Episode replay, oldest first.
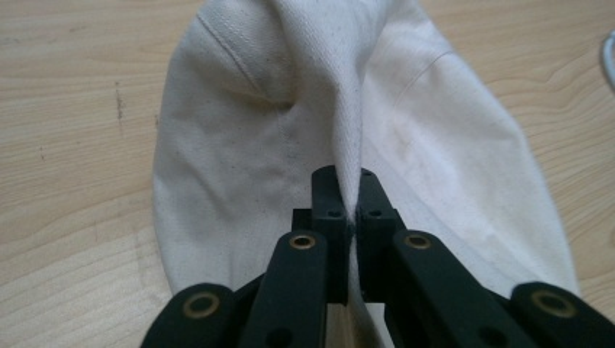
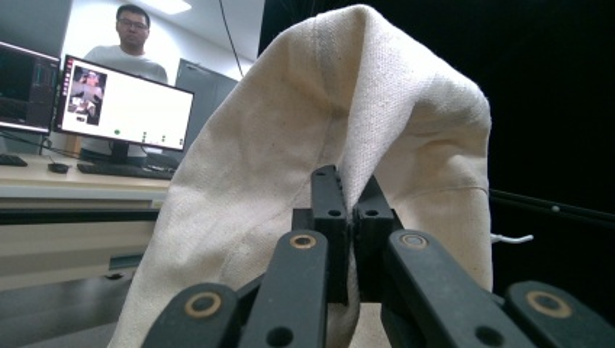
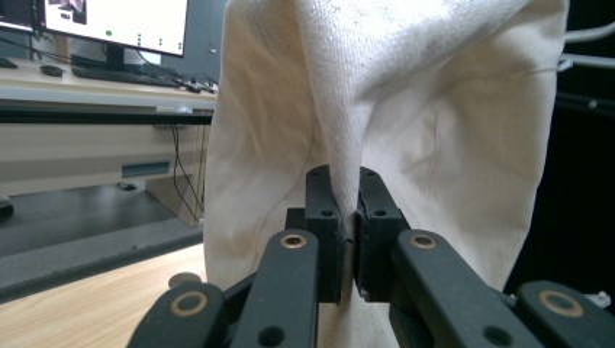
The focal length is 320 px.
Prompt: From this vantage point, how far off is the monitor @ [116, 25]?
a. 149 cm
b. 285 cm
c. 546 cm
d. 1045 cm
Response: a

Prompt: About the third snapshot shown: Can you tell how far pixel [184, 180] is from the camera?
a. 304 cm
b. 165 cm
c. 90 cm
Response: b

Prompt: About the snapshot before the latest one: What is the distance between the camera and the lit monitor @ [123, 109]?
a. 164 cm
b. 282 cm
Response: a

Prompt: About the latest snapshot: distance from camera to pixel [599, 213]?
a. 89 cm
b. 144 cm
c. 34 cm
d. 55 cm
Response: a

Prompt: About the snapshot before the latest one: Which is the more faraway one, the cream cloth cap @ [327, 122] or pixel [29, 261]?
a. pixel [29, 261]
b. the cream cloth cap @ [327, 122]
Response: a

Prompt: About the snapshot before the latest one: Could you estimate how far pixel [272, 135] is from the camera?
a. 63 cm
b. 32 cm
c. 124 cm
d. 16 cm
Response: d

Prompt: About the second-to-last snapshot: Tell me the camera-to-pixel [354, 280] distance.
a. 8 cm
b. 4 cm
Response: a

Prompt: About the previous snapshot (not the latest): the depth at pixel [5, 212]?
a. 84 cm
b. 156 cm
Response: a

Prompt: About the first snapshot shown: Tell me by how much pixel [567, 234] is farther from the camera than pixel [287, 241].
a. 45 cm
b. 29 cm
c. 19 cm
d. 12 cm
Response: d

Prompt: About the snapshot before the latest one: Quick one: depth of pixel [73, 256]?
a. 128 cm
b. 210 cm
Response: a

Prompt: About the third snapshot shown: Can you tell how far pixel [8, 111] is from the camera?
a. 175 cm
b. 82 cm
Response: b

